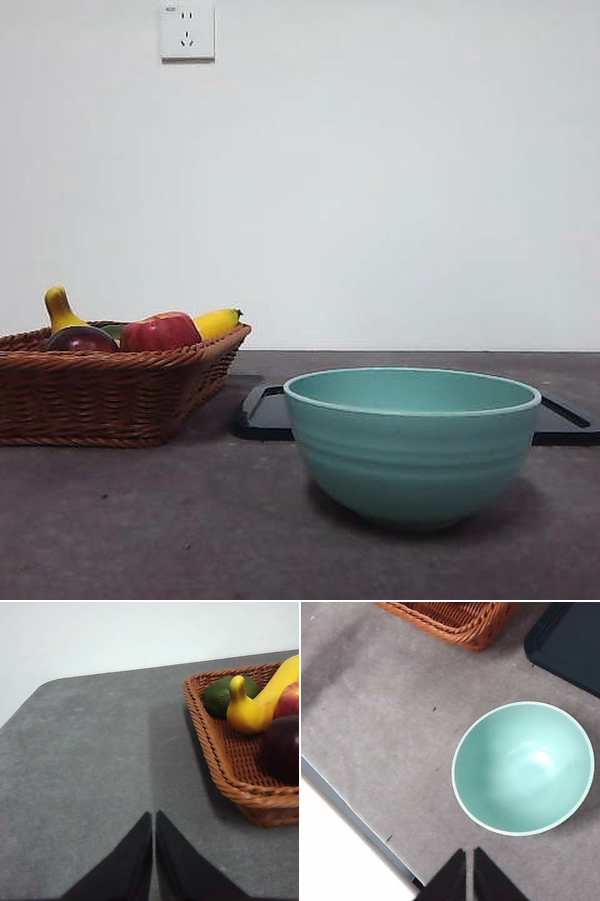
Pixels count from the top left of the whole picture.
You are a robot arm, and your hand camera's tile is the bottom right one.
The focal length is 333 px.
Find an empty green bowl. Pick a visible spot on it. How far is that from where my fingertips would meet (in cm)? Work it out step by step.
Where the fingertips would meet: at (470, 859), depth ≈ 12.3 cm
Empty green bowl: at (523, 769), depth ≈ 33.8 cm
Ahead = object depth − fingertip depth = 33.8 − 12.3 = 21.5 cm
Right of the fingertips ≈ 5.5 cm
Down from the fingertips ≈ -4.0 cm
Distance = √(ahead² + right² + down²) = √(21.5² + 5.5² + (-4.0)²) = 22.5 cm
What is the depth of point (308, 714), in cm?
46.9
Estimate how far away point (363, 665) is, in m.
0.463
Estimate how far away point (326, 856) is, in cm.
38.0
